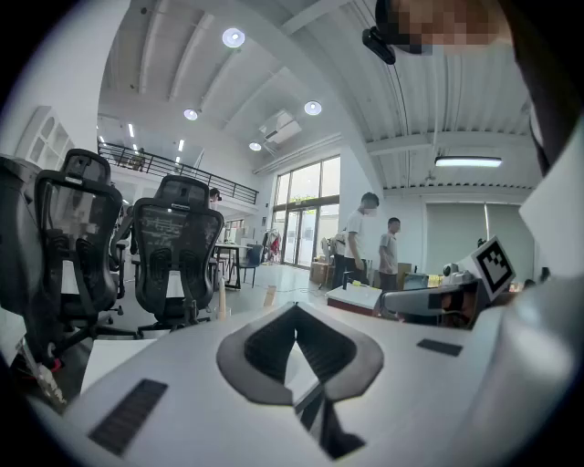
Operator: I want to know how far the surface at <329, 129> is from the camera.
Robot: About 4.08 m
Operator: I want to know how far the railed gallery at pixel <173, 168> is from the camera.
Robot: About 4.07 m
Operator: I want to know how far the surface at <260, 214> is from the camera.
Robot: About 6.42 m
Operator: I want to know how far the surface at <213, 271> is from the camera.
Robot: About 1.04 m
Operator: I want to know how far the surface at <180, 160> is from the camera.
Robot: About 4.18 m
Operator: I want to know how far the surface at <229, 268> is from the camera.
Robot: About 2.44 m
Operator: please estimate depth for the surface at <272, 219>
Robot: About 6.17 m
